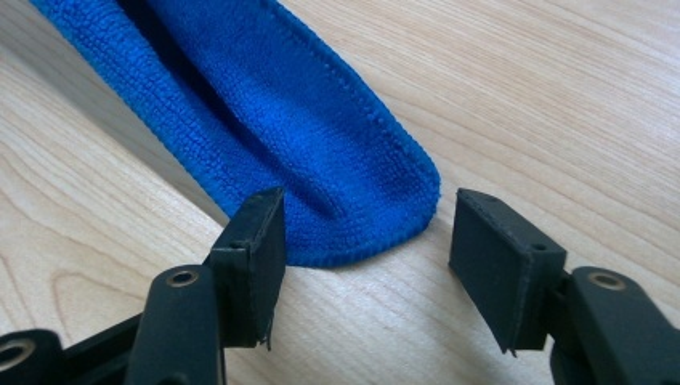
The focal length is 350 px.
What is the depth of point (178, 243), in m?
0.112
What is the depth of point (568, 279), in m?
0.063
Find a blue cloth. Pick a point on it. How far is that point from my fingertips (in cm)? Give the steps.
Where the fingertips would meet: pixel (367, 212), depth ≈ 11.2 cm
Blue cloth: pixel (265, 116), depth ≈ 12.4 cm
Ahead = object depth − fingertip depth = 12.4 − 11.2 = 1.2 cm
Right of the fingertips ≈ -3.5 cm
Down from the fingertips ≈ -3.4 cm
Distance = √(ahead² + right² + down²) = √(1.2² + (-3.5)² + (-3.4)²) = 5.0 cm
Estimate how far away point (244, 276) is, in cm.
6.6
